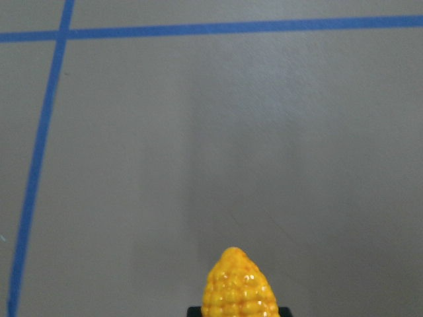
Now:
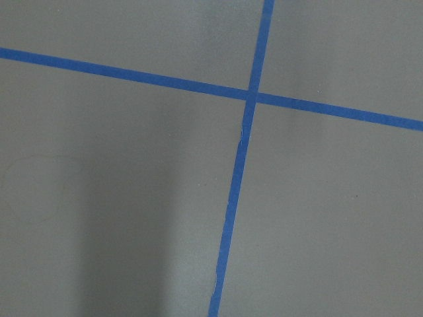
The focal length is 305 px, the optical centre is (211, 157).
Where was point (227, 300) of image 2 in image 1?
out of view
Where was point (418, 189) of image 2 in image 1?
out of view
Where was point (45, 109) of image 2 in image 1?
[296, 77]
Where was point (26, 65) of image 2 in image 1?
[264, 34]
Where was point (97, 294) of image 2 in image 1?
out of view
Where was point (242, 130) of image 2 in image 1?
out of view
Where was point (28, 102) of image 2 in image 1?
[272, 73]
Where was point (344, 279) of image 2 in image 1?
out of view
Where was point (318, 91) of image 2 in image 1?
out of view
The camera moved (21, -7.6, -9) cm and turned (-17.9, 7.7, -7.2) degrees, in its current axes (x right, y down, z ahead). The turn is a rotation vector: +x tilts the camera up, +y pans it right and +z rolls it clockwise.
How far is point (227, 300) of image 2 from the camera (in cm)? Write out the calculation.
Match in image 1: out of view, so can't triangulate
Depth: about 31.6 cm
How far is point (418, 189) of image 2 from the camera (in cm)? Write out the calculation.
Match in image 1: out of view, so can't triangulate
Depth: about 31.3 cm
